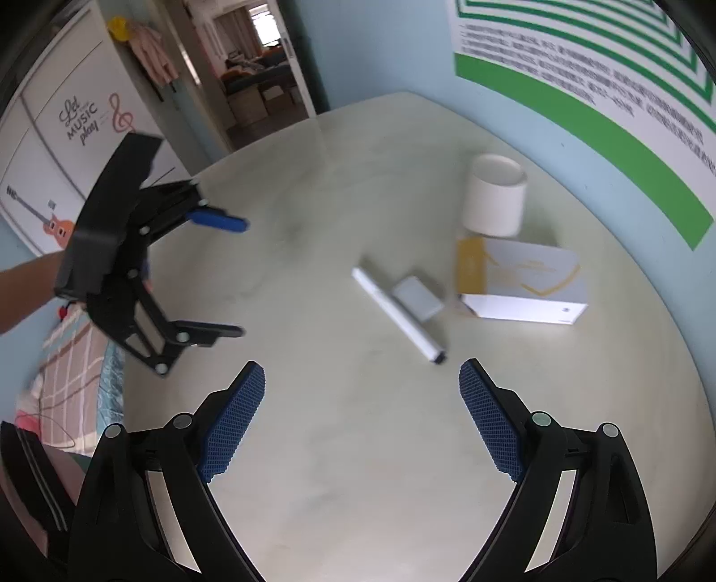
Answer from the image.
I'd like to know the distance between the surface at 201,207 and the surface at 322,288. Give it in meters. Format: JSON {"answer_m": 0.136}
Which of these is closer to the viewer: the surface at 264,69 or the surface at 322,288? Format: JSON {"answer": "surface at 322,288"}
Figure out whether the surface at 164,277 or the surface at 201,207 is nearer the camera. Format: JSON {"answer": "surface at 201,207"}
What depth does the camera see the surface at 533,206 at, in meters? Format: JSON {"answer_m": 0.264}
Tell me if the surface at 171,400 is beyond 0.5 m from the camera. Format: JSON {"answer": false}
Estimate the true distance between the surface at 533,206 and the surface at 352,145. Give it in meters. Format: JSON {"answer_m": 0.291}
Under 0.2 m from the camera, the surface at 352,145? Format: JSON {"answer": false}
